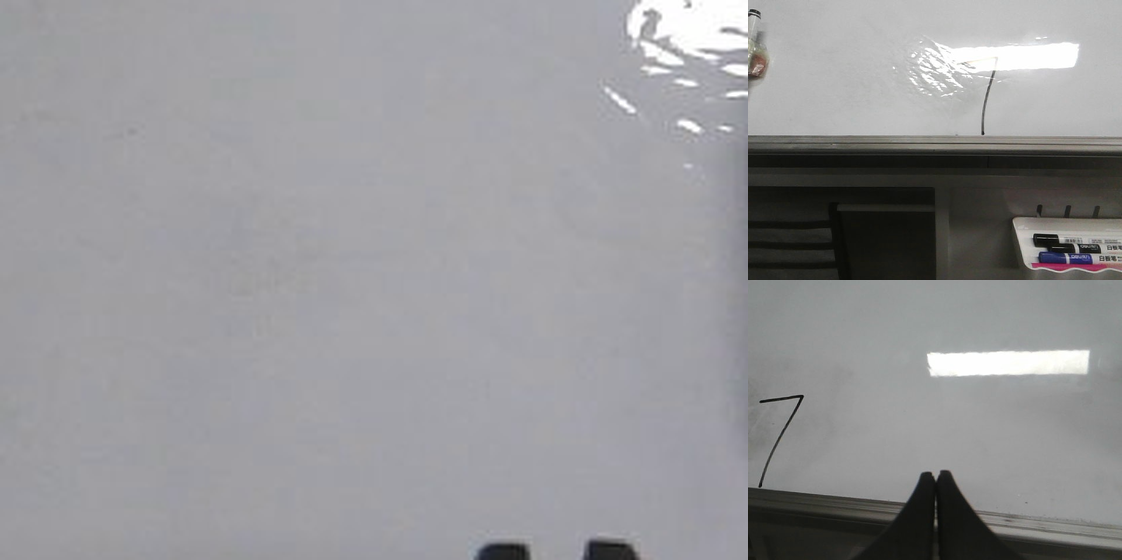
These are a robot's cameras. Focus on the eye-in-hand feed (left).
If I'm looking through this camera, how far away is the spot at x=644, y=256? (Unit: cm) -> Roughly 30.0 cm
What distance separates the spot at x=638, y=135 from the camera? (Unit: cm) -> Roughly 30.9 cm
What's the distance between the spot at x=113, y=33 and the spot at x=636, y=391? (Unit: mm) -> Roughly 151 mm
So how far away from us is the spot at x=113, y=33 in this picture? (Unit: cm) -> Roughly 33.0 cm
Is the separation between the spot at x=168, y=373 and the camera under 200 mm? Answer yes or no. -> No
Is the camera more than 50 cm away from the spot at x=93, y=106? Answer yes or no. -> No
